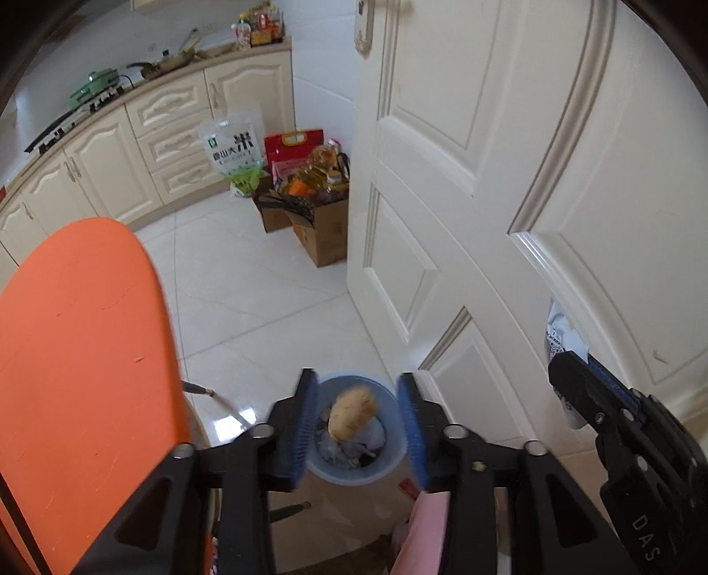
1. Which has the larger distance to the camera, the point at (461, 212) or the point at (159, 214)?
That would be the point at (159, 214).
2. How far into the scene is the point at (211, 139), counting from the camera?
106.1 cm.
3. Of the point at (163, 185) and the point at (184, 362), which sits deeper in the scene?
The point at (163, 185) is the farther one.
